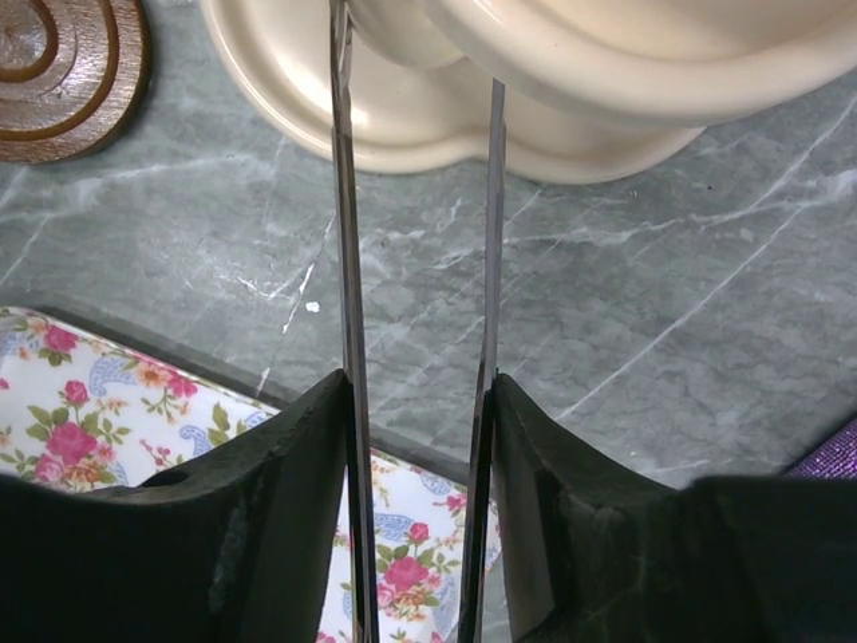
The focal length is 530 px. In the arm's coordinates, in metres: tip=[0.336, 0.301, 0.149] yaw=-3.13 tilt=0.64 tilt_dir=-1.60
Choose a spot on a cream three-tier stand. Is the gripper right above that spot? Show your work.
Cream three-tier stand: at (563, 81)
Where the gripper would land: (422, 294)
Gap right in the picture ~ 0.030 m
Gap up in the picture ~ 0.075 m
Picture right, in the arm's axes = (cos(yaw), sin(yaw)) = (cos(-3.13), sin(-3.13)) = (-1.000, -0.012)
Picture up, in the arm's axes = (-sin(yaw), cos(yaw)) = (0.012, -1.000)
Move = gap right * picture right + gap up * picture up = 0.030 * (-1.000, -0.012) + 0.075 * (0.012, -1.000) = (-0.029, -0.075) m
Goal = tip + move = (0.336, 0.301) + (-0.029, -0.075) = (0.307, 0.226) m
Distance to move = sqrt((-0.029)**2 + (-0.075)**2) = 0.080 m
Lined up (within 0.02 m)? 0.080 >= 0.02, so no
